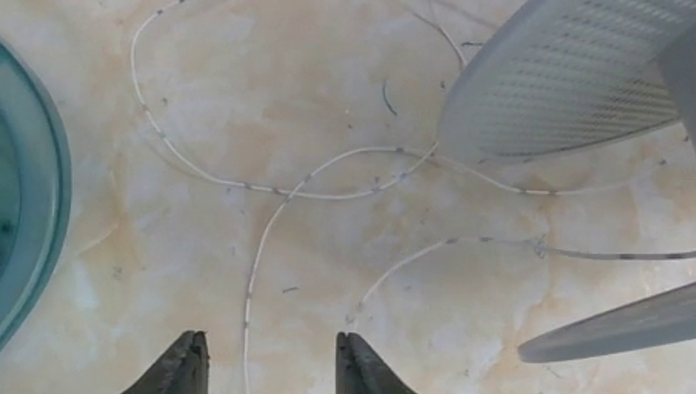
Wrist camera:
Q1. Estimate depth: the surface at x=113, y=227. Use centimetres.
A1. 31.2 centimetres.

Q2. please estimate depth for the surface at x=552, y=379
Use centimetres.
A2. 31.5 centimetres.

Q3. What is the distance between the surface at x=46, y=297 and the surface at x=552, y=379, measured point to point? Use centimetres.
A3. 24.2 centimetres.

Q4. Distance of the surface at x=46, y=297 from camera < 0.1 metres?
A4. No.

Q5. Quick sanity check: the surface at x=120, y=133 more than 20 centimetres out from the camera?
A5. Yes.

